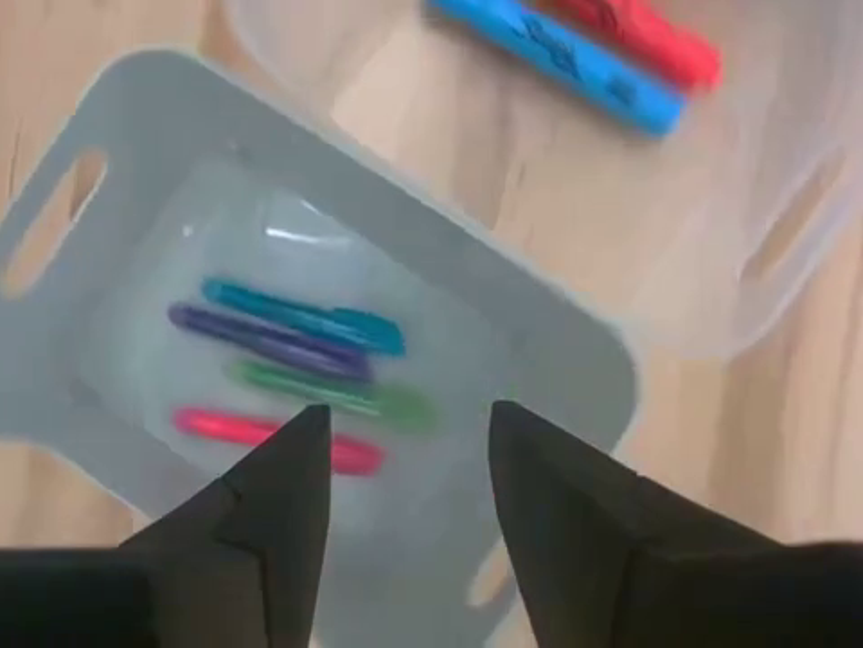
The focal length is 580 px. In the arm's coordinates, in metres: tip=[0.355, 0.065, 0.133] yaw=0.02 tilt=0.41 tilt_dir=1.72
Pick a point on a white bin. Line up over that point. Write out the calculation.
White bin: at (552, 351)
Going straight down, the gripper lands at: (400, 388)
Gap right in the picture: about 0.060 m
Gap up in the picture: about 0.016 m
Picture right, in the arm's axes = (cos(yaw), sin(yaw)) = (cos(0.02), sin(0.02)) = (1.000, 0.020)
Picture up, in the arm's axes = (-sin(yaw), cos(yaw)) = (-0.020, 1.000)
Move = gap right * picture right + gap up * picture up = 0.060 * (1.000, 0.020) + 0.016 * (-0.020, 1.000) = (0.060, 0.017) m
New position = tip + move = (0.355, 0.065) + (0.060, 0.017) = (0.415, 0.082) m
Length of the move = sqrt(0.060^2 + 0.017^2) = 0.062 m
Lined up before moving (within 0.02 m)? 0.062 >= 0.02, so no
